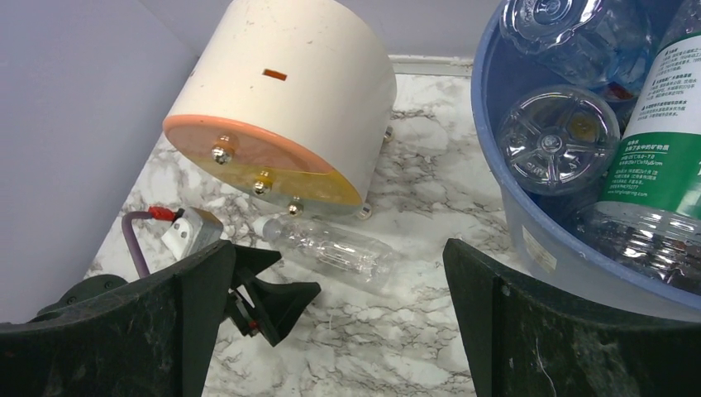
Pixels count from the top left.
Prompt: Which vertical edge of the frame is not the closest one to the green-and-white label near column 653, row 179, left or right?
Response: left

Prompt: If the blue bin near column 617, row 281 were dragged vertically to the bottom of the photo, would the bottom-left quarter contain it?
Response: no

